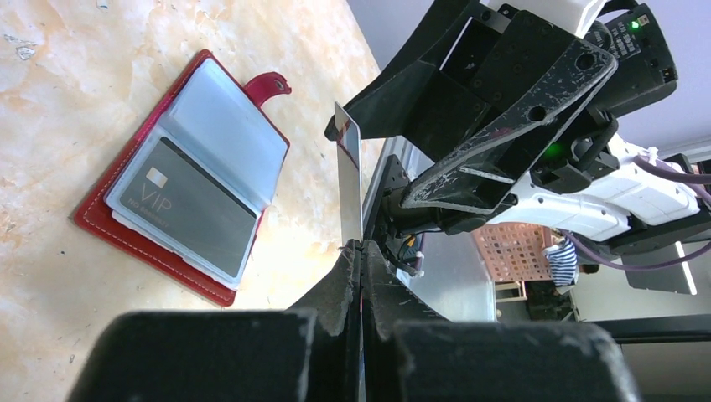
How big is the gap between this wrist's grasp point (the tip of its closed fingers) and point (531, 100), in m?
0.11

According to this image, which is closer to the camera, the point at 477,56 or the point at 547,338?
the point at 547,338

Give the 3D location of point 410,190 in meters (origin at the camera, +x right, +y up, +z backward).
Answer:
(0.022, 0.005, -0.166)

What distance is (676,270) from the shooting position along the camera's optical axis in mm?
816

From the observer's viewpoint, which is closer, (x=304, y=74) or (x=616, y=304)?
(x=304, y=74)

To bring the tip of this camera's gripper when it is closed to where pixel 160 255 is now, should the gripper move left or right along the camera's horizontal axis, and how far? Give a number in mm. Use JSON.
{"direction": "left", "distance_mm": 112}

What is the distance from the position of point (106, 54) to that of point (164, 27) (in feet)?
0.18

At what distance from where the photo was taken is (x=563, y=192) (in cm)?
33.9

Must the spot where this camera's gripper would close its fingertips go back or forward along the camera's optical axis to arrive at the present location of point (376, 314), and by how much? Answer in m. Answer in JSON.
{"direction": "back", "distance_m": 0.075}

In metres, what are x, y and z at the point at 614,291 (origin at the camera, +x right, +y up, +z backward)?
(2.951, -1.062, -4.185)

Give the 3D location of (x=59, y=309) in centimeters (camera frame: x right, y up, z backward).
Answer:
(-13.6, -4.9, -16.1)

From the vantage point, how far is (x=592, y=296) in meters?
4.26

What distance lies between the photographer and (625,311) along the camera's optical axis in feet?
13.29

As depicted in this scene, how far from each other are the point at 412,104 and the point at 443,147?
35mm

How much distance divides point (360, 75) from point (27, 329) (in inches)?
18.21

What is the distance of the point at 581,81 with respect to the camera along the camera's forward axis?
0.570 feet

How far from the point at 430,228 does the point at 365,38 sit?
370 mm

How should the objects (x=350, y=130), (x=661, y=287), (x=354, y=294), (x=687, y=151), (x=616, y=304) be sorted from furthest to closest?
(x=616, y=304), (x=661, y=287), (x=687, y=151), (x=350, y=130), (x=354, y=294)

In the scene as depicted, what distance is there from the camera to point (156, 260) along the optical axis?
19.8 cm

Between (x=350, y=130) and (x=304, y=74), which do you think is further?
(x=304, y=74)

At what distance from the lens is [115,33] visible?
0.21 m

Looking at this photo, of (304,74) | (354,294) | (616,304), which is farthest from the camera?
(616,304)

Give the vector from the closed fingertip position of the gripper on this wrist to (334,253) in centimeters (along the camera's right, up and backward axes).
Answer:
(-2.7, -3.3, -21.3)

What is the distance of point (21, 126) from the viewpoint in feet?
0.54

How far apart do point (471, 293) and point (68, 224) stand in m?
0.71

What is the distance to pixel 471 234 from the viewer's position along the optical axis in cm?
86.2

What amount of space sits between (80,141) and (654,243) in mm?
582
